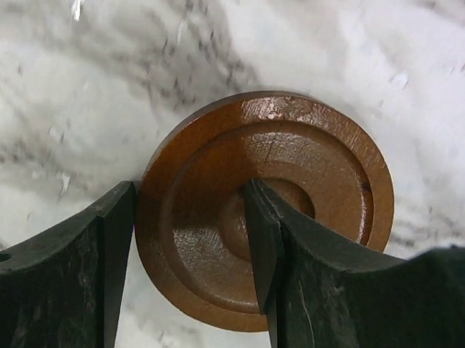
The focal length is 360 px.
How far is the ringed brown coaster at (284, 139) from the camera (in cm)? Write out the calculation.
Actual size ≈ 10.8 cm
Opposite edges: (149, 275), (364, 130)
Apparent size = √((364 - 149)² + (275 - 130)²) = 259 px
Depth = focal length · actual size / apparent size = 360 · 10.8 / 259 = 15.0 cm
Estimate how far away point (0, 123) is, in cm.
14.2
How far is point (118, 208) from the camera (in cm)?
11.6
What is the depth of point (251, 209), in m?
0.126
